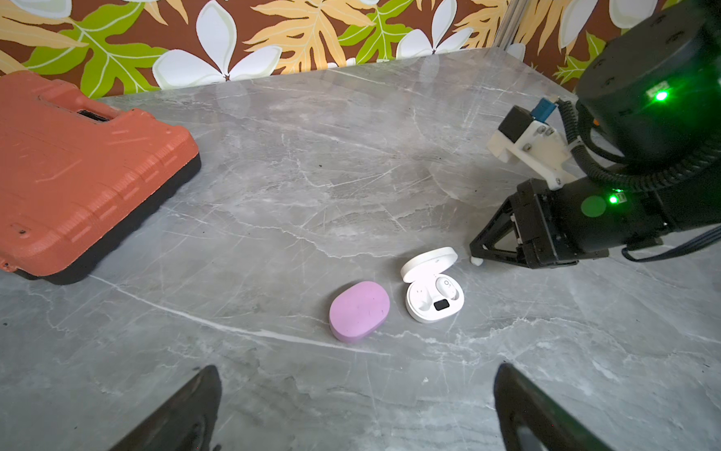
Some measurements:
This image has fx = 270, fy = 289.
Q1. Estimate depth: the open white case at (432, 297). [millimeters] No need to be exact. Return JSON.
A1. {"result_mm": 272}

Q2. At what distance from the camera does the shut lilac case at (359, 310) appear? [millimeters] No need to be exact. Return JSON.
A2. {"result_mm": 248}

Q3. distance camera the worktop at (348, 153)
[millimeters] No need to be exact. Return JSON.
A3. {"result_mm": 416}

